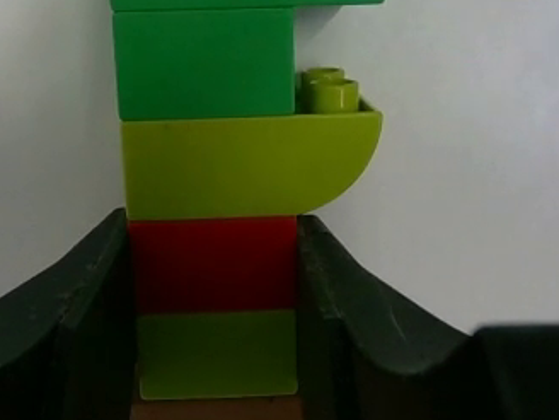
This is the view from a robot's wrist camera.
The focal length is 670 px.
To push the green lego at 186,64 off the nearer of the photo's left and right edges, which side of it do I poke, left or right?
a) right b) left
a) right
If the picture were mirrored top-to-bottom, would the green lego at 186,64 then sit nearer the bottom edge than the green brick at 195,354?
a) no b) yes
b) yes
